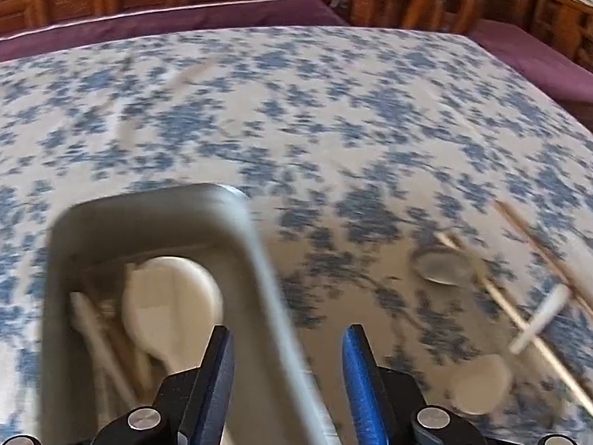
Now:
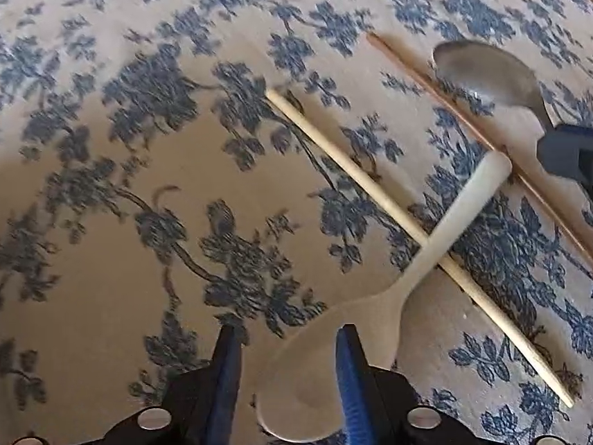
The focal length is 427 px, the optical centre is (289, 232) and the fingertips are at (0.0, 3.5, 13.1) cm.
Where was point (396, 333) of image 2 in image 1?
[513, 369]
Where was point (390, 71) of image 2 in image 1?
[507, 227]
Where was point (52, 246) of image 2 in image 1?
[317, 297]
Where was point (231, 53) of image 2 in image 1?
[414, 201]
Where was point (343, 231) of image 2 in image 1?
[485, 316]
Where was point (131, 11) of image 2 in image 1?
[338, 151]
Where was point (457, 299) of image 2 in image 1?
[542, 358]
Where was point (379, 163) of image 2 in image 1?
[502, 281]
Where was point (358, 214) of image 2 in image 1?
[492, 307]
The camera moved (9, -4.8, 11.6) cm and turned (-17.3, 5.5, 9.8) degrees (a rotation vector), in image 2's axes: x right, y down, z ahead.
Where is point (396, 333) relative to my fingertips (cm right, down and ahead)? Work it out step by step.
In image 1: (513, 369)
Lens distortion: too large to triangulate
Depth ≈ 14.5 cm
Right of the camera ≈ 3.8 cm
Down from the camera ≈ 3.6 cm
Offset = (right, down, depth) − fingertips = (3.8, 3.6, 14.5) − (0.0, 3.5, 13.1) = (3.8, 0.1, 1.4) cm
Would the fingertips close on that exact spot? maybe
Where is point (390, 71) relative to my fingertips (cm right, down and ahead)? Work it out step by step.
In image 1: (507, 227)
Lens distortion: too large to triangulate
Depth ≈ 21.6 cm
Right of the camera ≈ 5.5 cm
Down from the camera ≈ -8.8 cm
Offset = (right, down, depth) − fingertips = (5.5, -8.8, 21.6) − (0.0, 3.5, 13.1) = (5.5, -12.3, 8.5) cm
Would the fingertips close on that exact spot? no
